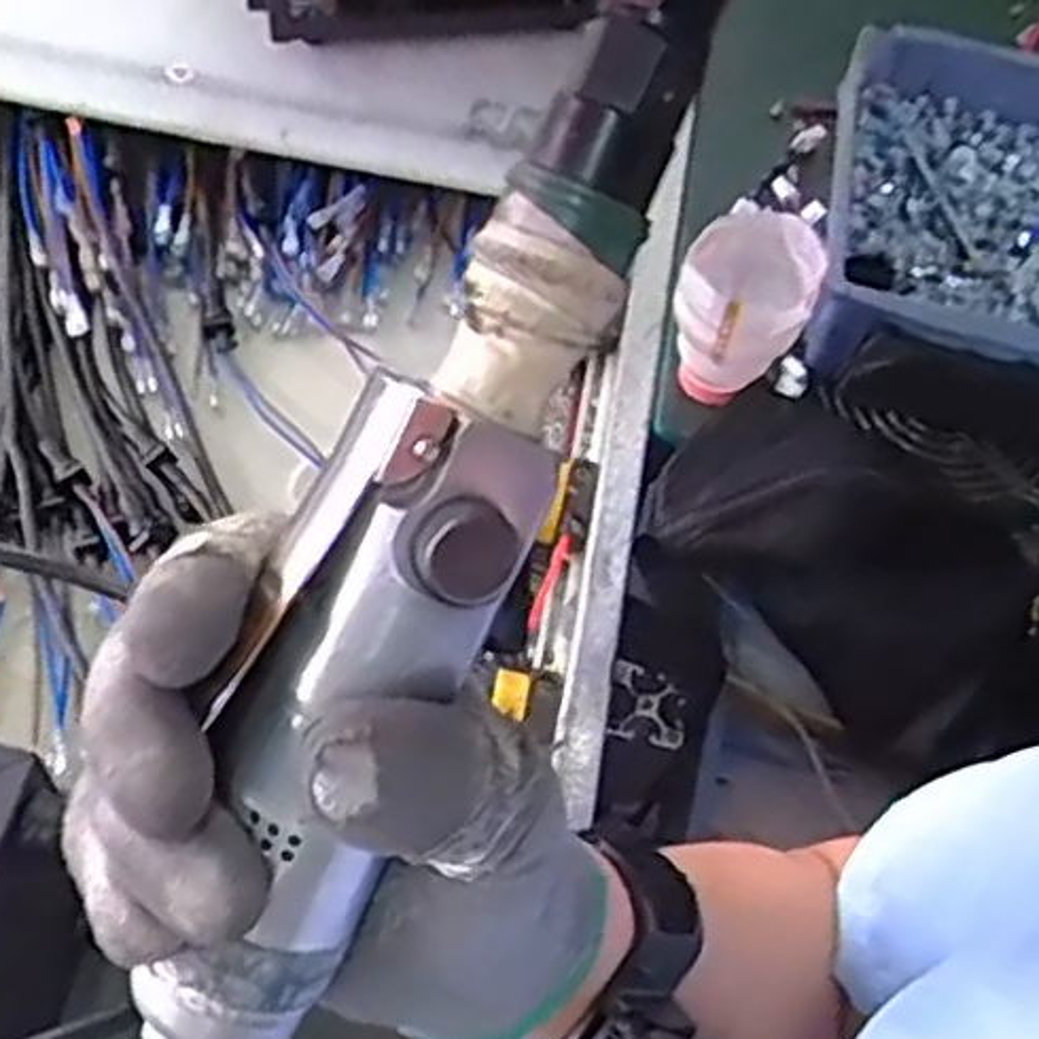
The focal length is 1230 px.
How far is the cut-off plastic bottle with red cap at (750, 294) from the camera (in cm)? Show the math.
Edge pixels: (729, 212), (729, 401)
Actual size: about 9.8 cm
Apparent size = 401 - 212 = 189 px
Depth = focal length * actual size / apparent size = 1230 * 9.8 / 189 = 63.8 cm
